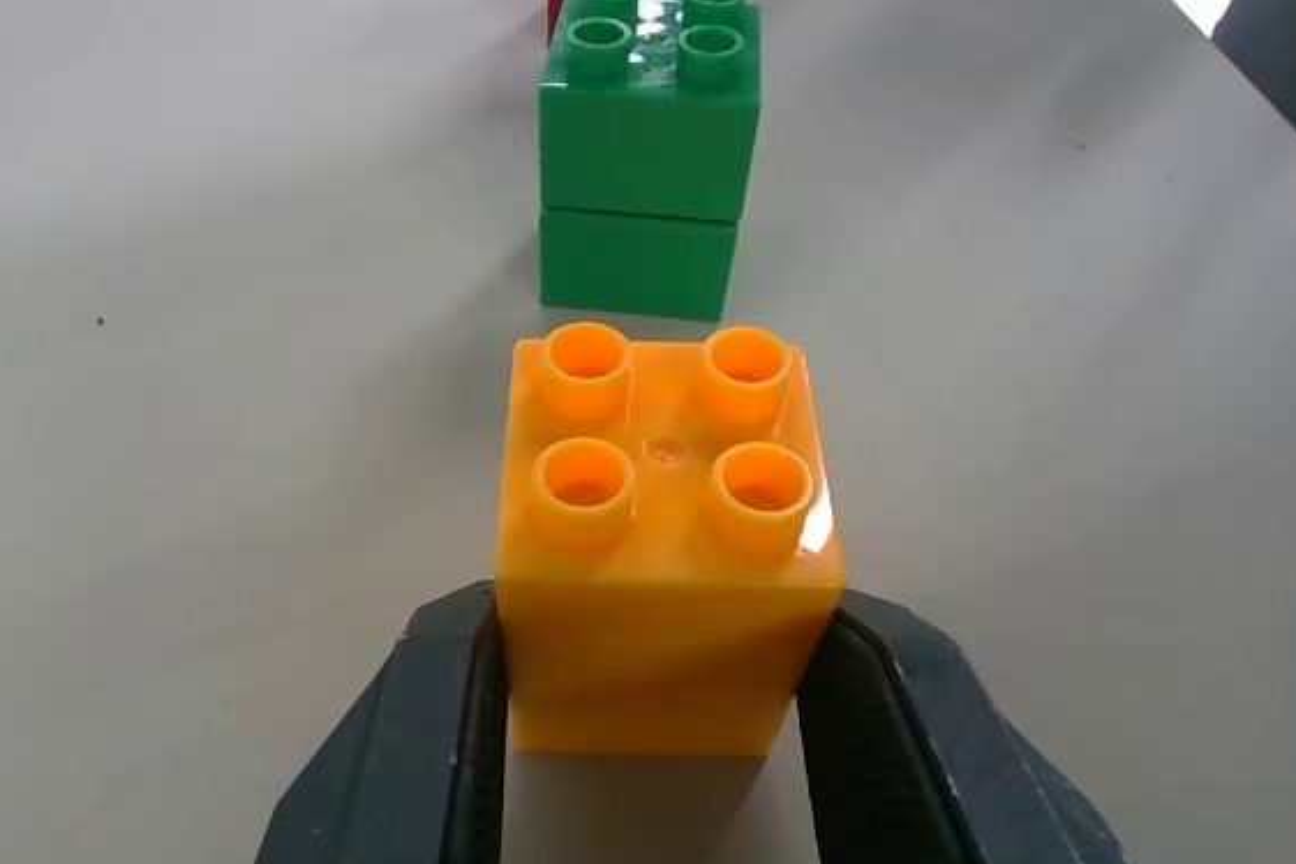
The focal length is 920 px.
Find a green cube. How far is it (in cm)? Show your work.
Position in the image: (650, 84)
Endpoints: (539, 109), (758, 109)
Size in the image = 758 − 539 = 219 px
True size ≈ 3.3 cm
Distance from the camera = focal length × true size ÷ size in the image = 920 × 3.3 ÷ 219 = 13.9 cm
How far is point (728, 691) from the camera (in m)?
0.10
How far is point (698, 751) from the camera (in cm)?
10.2
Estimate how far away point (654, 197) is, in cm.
14.7
